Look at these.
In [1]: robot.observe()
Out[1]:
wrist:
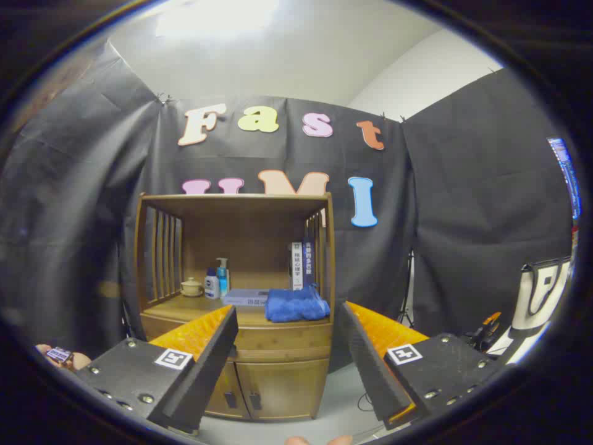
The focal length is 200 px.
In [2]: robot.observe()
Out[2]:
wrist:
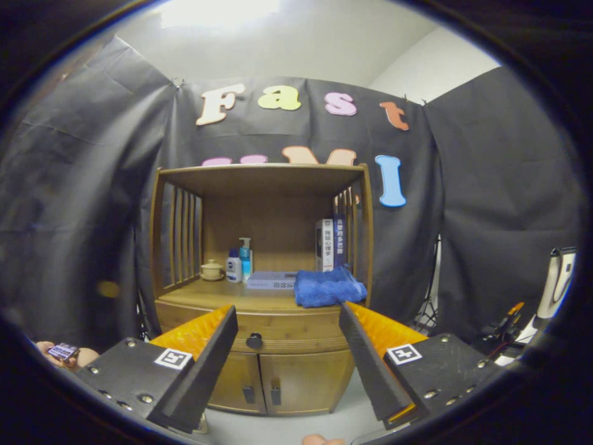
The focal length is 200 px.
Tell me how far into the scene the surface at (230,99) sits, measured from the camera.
~967 millimetres

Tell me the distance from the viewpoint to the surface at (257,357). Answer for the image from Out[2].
~393 millimetres

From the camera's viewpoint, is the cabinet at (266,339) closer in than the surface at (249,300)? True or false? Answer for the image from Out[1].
true

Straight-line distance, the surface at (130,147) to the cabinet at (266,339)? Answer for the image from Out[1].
~1229 millimetres

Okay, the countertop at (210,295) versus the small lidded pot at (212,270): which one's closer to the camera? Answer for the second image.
the countertop

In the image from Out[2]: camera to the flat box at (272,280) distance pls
~615 millimetres

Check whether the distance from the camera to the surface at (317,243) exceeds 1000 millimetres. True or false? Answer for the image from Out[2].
false

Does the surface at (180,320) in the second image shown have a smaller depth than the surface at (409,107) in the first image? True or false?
true

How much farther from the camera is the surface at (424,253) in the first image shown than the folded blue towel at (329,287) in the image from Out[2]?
609 millimetres

